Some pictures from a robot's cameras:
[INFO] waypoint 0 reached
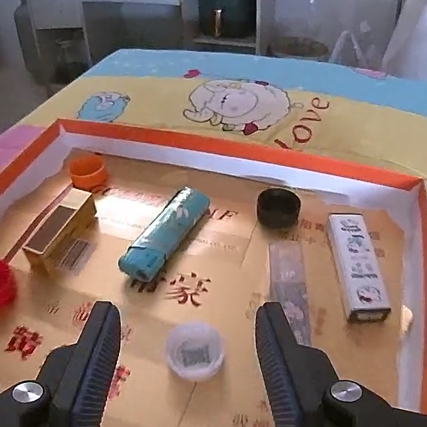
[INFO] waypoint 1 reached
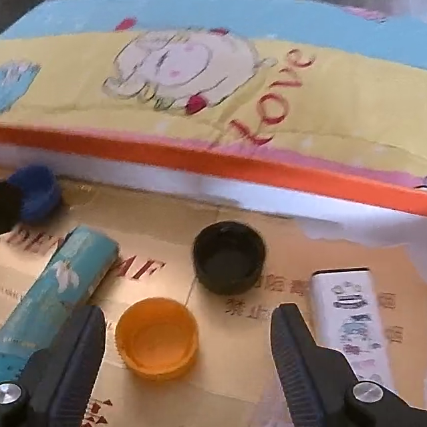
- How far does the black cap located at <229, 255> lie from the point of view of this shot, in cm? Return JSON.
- {"answer_cm": 16.7}
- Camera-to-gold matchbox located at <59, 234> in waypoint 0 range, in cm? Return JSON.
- {"answer_cm": 25.1}
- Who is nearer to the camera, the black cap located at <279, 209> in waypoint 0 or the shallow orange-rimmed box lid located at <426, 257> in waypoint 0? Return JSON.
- {"answer": "shallow orange-rimmed box lid"}
